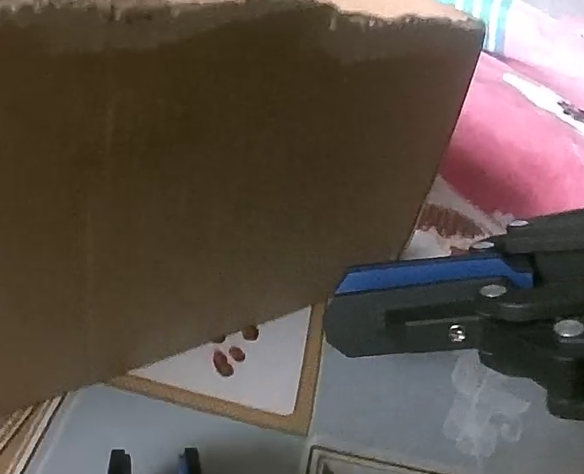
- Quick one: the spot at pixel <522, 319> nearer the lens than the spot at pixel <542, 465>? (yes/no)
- yes
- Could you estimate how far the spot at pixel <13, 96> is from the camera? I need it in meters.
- around 0.078 m
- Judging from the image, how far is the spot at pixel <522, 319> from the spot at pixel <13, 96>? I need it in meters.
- around 0.111 m
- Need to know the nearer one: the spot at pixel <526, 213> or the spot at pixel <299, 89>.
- the spot at pixel <299, 89>
